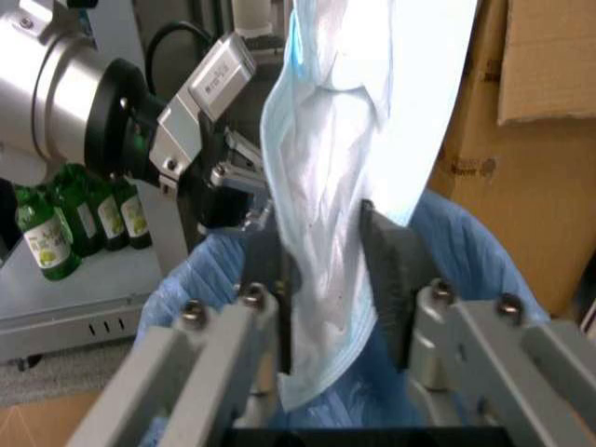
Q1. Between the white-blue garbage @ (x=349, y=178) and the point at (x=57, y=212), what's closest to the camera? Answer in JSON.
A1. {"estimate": "white-blue garbage @ (x=349, y=178)"}

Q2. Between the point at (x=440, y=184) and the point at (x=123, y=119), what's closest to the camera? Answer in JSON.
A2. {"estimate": "point at (x=123, y=119)"}

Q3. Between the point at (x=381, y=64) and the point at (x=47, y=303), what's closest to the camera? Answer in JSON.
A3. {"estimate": "point at (x=381, y=64)"}

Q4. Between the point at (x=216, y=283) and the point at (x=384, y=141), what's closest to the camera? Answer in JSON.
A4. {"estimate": "point at (x=384, y=141)"}

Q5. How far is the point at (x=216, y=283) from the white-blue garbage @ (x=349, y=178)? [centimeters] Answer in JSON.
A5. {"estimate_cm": 14.4}

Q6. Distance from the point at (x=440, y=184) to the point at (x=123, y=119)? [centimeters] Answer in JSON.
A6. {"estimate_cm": 52.3}

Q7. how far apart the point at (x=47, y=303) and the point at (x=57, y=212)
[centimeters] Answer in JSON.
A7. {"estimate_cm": 14.1}

